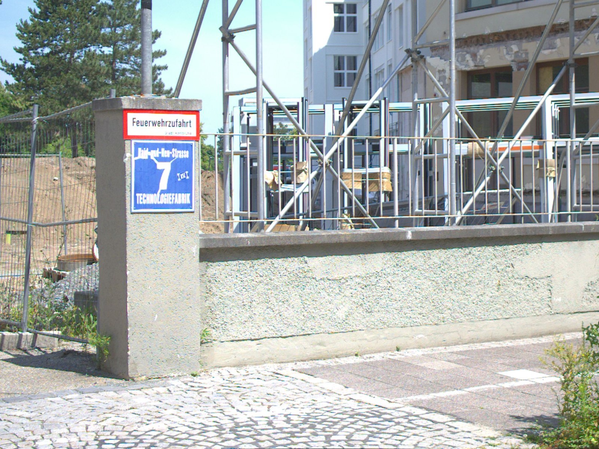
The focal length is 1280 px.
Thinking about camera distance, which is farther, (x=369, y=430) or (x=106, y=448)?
(x=369, y=430)

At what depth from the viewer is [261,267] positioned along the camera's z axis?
375 inches

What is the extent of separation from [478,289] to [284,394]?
2655 millimetres

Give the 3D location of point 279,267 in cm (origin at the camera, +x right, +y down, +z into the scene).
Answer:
(-15, 32, 961)

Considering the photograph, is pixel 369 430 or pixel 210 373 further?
pixel 210 373

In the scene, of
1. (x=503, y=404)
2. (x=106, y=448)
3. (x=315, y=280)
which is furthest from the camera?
(x=315, y=280)

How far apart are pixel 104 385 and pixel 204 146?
1.81 meters

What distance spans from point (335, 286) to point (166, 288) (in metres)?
1.51

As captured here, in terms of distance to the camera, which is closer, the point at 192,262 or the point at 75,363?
the point at 192,262

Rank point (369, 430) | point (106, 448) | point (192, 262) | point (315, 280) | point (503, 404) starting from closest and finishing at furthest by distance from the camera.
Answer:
1. point (106, 448)
2. point (369, 430)
3. point (503, 404)
4. point (192, 262)
5. point (315, 280)

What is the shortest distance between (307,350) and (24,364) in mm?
2177

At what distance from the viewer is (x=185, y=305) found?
29.8 ft

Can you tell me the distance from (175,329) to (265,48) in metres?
2.44

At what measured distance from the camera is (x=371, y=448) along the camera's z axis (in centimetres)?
723

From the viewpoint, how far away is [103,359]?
32.2ft

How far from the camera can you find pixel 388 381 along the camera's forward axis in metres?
9.20

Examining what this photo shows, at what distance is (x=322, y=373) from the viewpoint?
9474mm

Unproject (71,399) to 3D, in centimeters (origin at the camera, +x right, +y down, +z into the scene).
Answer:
(-149, 114, 842)

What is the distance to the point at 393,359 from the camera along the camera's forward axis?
33.0ft

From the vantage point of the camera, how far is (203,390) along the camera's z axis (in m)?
8.86

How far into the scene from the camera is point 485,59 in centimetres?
3670

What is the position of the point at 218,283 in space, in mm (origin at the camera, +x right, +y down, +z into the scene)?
(-591, 430, 9380)

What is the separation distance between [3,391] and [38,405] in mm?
537
